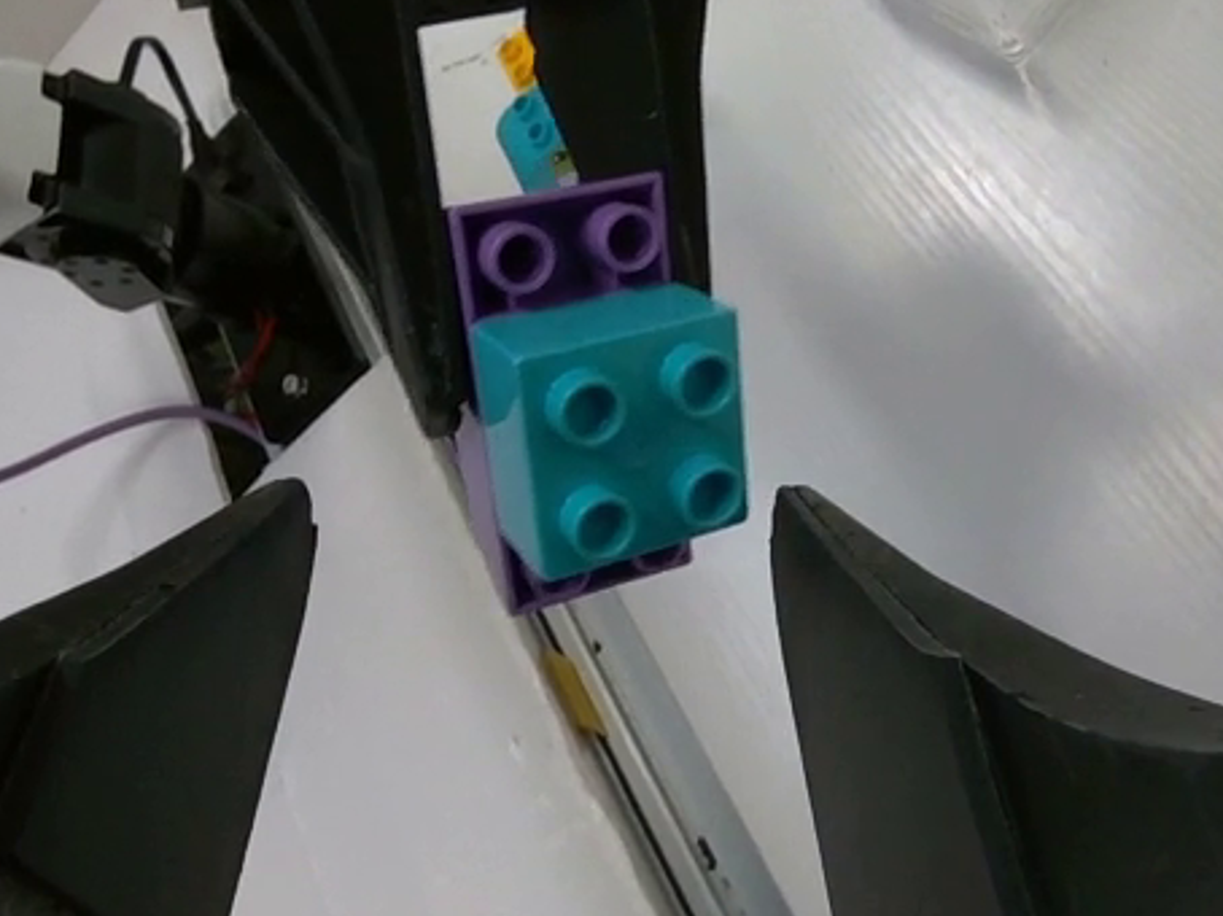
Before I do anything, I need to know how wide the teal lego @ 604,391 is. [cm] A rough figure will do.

3 cm wide.

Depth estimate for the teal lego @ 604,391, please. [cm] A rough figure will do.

Around 13 cm.

